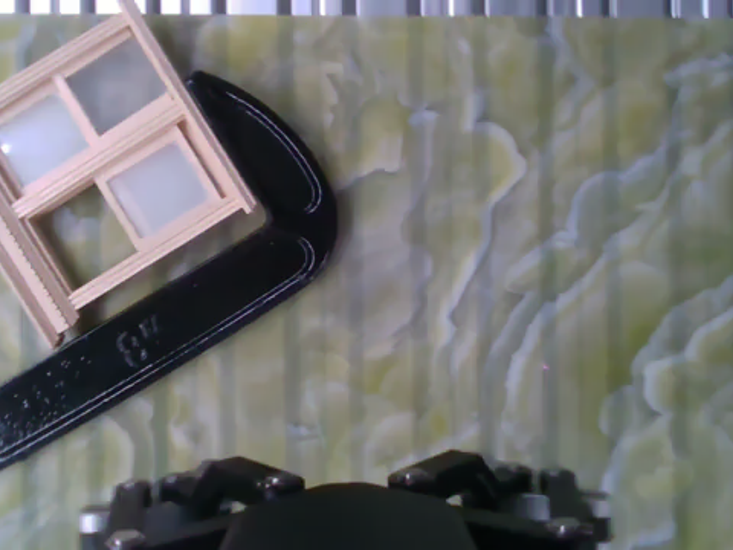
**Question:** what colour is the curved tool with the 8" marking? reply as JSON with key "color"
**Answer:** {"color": "black"}

**Question:** How far away does the spot at (171, 344) sit from the point where this was shot (inches)?
**Answer:** 16.1 in

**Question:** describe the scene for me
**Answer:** A small wooden window frame sits at the upper left, up against a black curved tool with a raised edge. Both are on a yellow-green and white surface with a marbled, wavy pattern. The dark gripper shows along the bottom edge, and there's a strip of ridged metallic-looking material along the top.

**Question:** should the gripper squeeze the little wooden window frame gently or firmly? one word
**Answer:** Gently

**Question:** what is distance between the spot at (45, 205) and the spot at (171, 344)
Use inches.
**Answer:** 4.3 in

